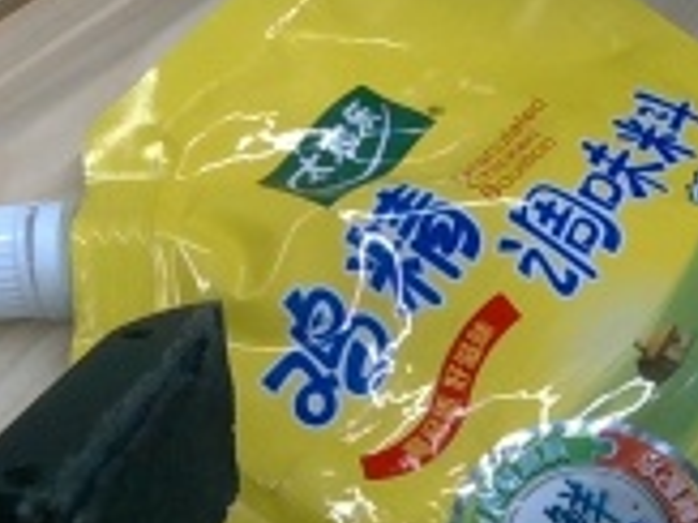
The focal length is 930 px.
Find the depth of the pouch located at x=588, y=319. Reply in plain English.
I'd estimate 15.7 centimetres.
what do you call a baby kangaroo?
a joey
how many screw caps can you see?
there's just one screw cap.
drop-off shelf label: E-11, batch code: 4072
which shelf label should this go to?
it should go to shelf E-11.
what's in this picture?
a shiny yellow pouch with blue chinese writing and a white cap lies on a light wood-look surface, with a dark gripper finger at the lower left.
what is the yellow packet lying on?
a light wood-look surface
